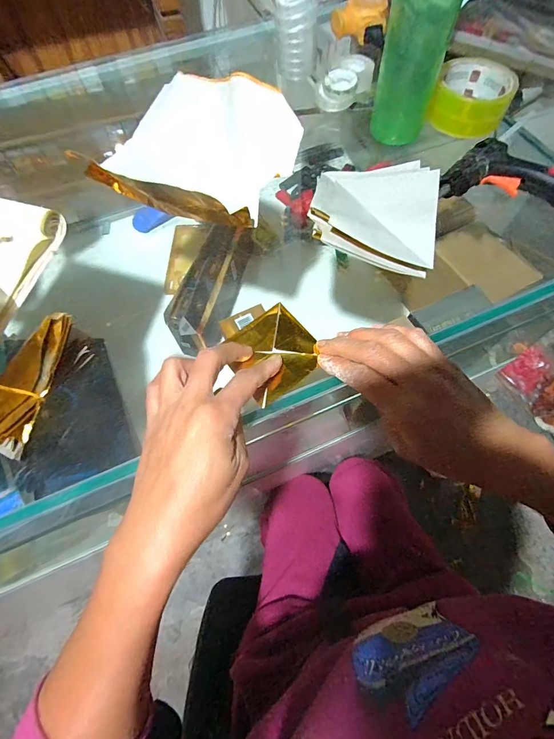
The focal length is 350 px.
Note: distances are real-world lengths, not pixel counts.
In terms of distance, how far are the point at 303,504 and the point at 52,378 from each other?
0.460m

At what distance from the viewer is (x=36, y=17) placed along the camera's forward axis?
1.159 meters

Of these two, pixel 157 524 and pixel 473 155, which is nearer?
pixel 157 524

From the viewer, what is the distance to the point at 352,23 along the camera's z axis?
47.3cm

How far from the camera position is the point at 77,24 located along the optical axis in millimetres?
1167

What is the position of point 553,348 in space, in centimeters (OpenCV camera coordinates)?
(96.6, -7.5, 122.9)

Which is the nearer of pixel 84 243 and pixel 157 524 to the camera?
pixel 157 524

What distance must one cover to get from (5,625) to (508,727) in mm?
1182

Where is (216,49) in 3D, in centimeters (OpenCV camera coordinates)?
(-23.7, -124.5, 136.8)

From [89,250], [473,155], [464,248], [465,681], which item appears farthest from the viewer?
[89,250]

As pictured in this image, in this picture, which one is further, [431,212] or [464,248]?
[464,248]

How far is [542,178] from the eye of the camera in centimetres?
34.7

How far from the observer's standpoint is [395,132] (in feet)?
1.369

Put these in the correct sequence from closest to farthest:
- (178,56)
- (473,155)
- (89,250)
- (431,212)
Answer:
(431,212) < (473,155) < (89,250) < (178,56)

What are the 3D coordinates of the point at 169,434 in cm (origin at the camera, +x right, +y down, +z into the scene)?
(-7.0, 4.3, 22.8)

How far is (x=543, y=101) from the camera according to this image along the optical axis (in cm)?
79.4

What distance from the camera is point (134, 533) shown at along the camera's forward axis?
0.209m

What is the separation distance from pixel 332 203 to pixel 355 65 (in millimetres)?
269

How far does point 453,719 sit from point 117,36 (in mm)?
1770

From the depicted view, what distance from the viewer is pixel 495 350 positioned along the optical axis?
1.157 meters

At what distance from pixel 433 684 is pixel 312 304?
19.39 inches

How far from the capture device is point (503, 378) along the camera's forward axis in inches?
45.79

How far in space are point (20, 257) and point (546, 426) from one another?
1.363 m
